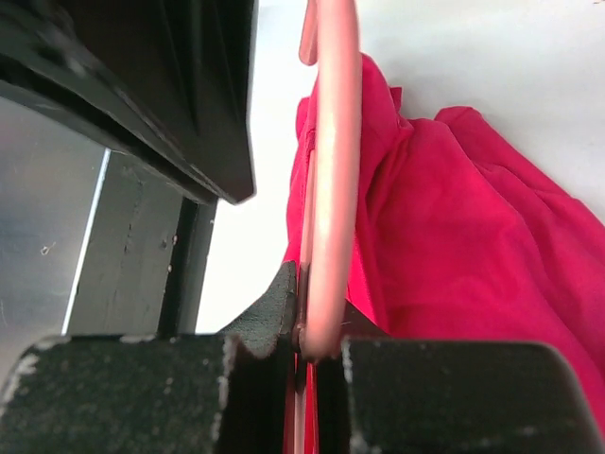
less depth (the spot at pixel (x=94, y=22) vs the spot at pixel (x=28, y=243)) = spot at pixel (x=94, y=22)
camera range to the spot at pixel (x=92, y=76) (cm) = 9.2
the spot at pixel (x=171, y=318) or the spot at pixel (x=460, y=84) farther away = spot at pixel (x=171, y=318)
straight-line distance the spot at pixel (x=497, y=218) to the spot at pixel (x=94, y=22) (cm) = 23.2
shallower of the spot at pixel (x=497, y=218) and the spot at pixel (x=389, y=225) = spot at pixel (x=497, y=218)
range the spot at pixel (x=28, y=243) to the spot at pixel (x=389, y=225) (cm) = 43.6
